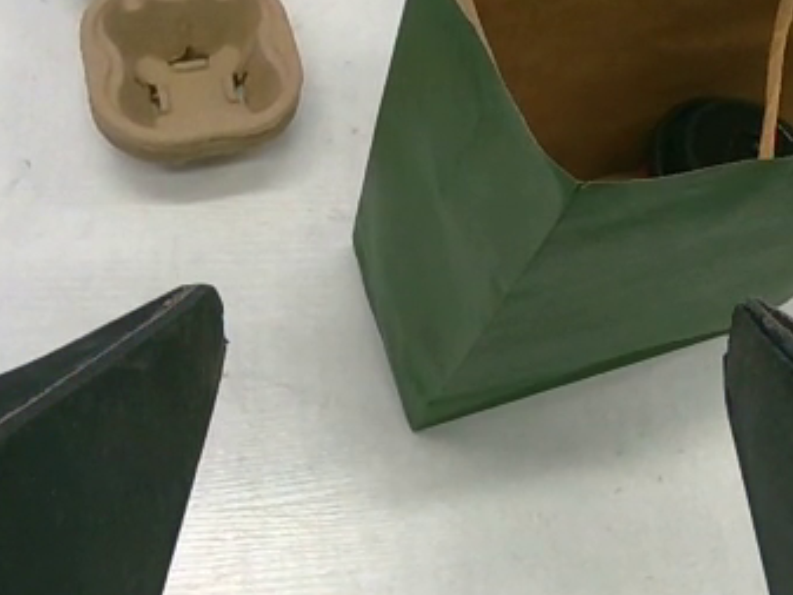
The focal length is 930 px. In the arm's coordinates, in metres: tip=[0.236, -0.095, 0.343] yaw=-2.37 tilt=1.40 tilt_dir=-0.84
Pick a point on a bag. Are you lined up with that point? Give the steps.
Bag: pixel (695, 245)
Where the gripper would land, going straight down: (325, 577)
Error right in the image ~ 0.101 m
Error up in the image ~ 0.086 m
Image right, in the arm's axes = (cos(yaw), sin(yaw)) = (cos(-2.37), sin(-2.37)) = (-0.717, -0.697)
Image up, in the arm's axes = (-sin(yaw), cos(yaw)) = (0.697, -0.717)
Move = error right * image right + error up * image up = 0.101 * (-0.717, -0.697) + 0.086 * (0.697, -0.717) = (-0.012, -0.132) m
Target = tip + move = (0.236, -0.095) + (-0.012, -0.132) = (0.224, -0.227) m
Distance to move = sqrt((-0.012)**2 + (-0.132)**2) = 0.133 m
Lined up (within 0.02 m)? 0.133 >= 0.02, so no
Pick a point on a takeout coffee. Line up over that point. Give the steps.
Takeout coffee: pixel (716, 135)
Where the gripper would land, going straight down: (325, 577)
Error right in the image ~ 0.153 m
Error up in the image ~ 0.187 m
Image right, in the arm's axes = (cos(yaw), sin(yaw)) = (cos(-2.37), sin(-2.37)) = (-0.717, -0.697)
Image up, in the arm's axes = (-sin(yaw), cos(yaw)) = (0.697, -0.717)
Move = error right * image right + error up * image up = 0.153 * (-0.717, -0.697) + 0.187 * (0.697, -0.717) = (0.021, -0.241) m
Target = tip + move = (0.236, -0.095) + (0.021, -0.241) = (0.257, -0.336) m
Distance to move = sqrt(0.021**2 + (-0.241)**2) = 0.242 m
Lined up already (within 0.02 m)? 0.242 >= 0.02, so no
